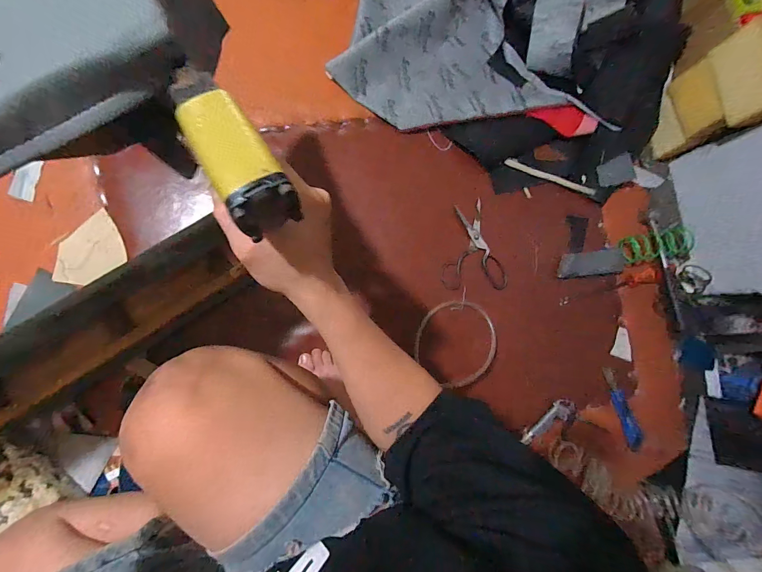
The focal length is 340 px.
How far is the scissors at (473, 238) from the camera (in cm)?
69.6
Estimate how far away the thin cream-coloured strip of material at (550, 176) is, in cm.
71.5
